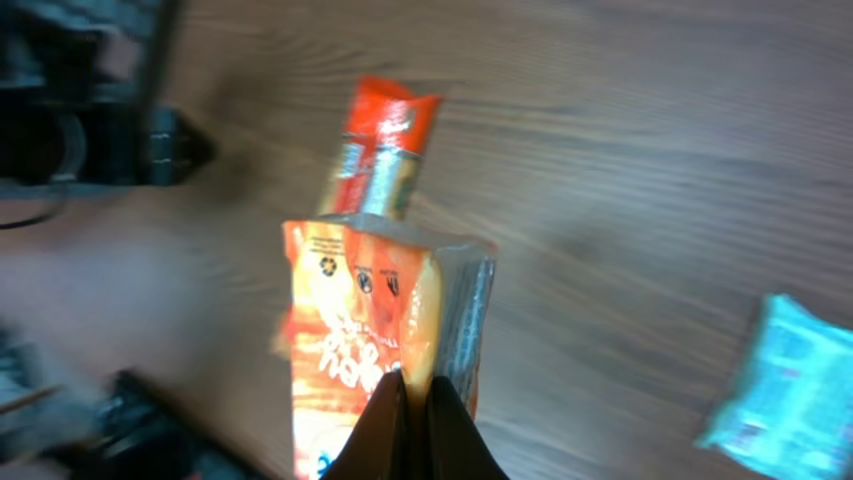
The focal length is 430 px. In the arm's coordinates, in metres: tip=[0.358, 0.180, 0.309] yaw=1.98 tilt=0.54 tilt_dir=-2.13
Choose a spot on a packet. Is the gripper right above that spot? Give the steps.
Packet: at (392, 279)
Where the gripper would land: (537, 279)
Offset right in the picture ≈ -0.007 m
Offset up in the picture ≈ 0.026 m
Picture right, in the arm's axes = (cos(yaw), sin(yaw)) = (cos(1.98), sin(1.98)) = (-0.398, 0.917)
Picture up, in the arm's axes = (-sin(yaw), cos(yaw)) = (-0.917, -0.398)
Move = offset right × picture right + offset up × picture up = -0.007 × (-0.398, 0.917) + 0.026 × (-0.917, -0.398) = (-0.021, -0.017) m
Goal = tip + move = (0.358, 0.180) + (-0.021, -0.017) = (0.337, 0.163) m
Distance to move = √((-0.021)² + (-0.017)²) = 0.027 m
Lined up (within 0.02 m)? 0.027 ≥ 0.02, so no
